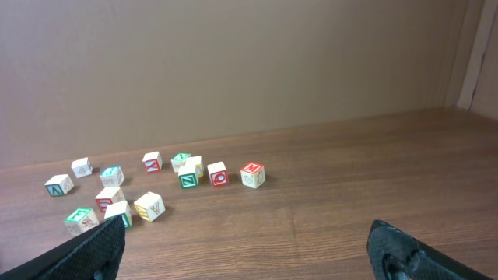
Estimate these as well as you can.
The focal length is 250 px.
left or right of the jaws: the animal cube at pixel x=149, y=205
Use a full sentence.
In the photo, the animal cube at pixel x=149, y=205 is found to the left of the gripper.
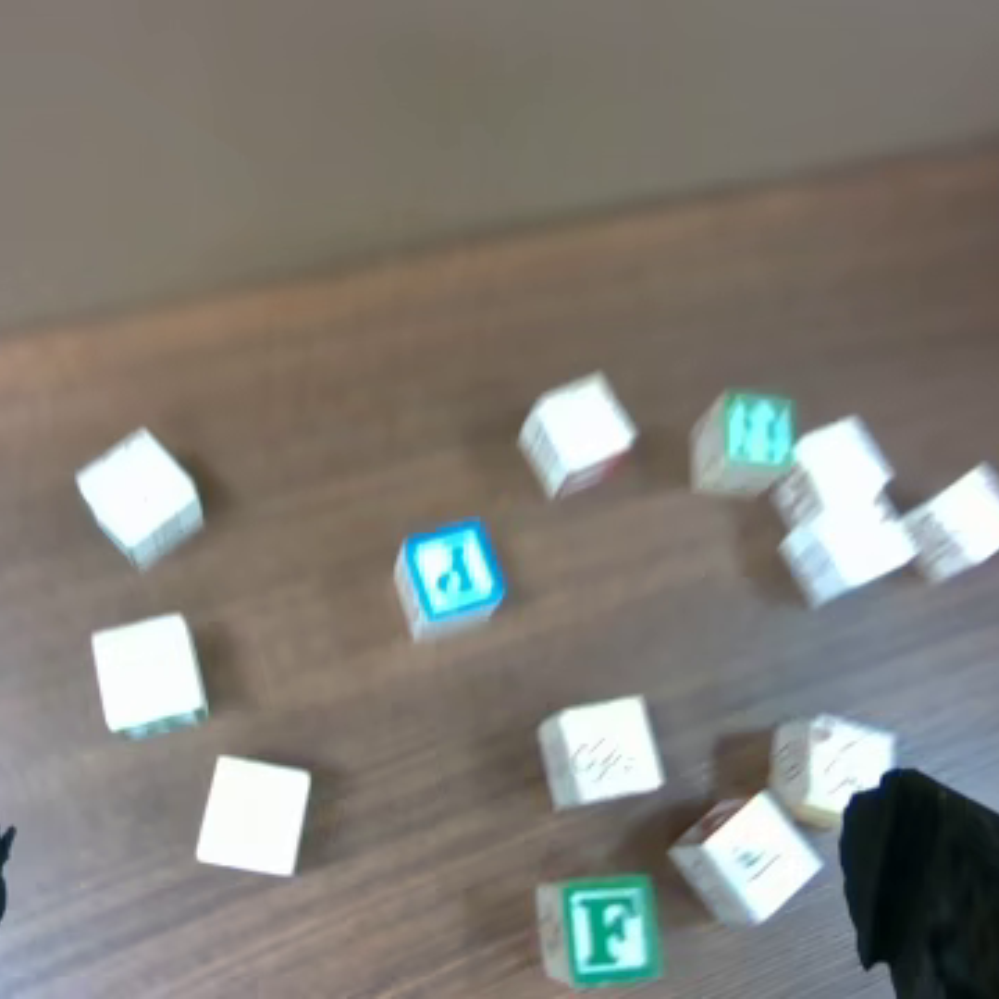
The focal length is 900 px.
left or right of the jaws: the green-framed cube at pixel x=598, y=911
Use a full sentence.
In the photo, the green-framed cube at pixel x=598, y=911 is found to the right of the gripper.
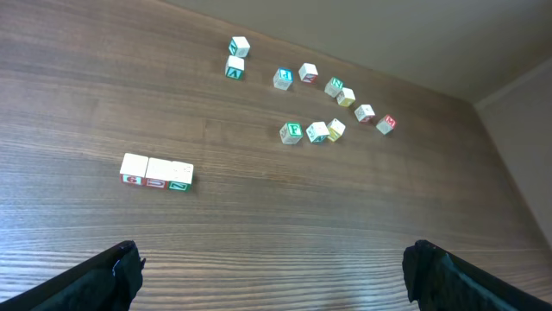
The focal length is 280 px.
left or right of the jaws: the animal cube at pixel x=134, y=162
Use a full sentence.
In the photo, the animal cube at pixel x=134, y=162 is found to the left of the gripper.
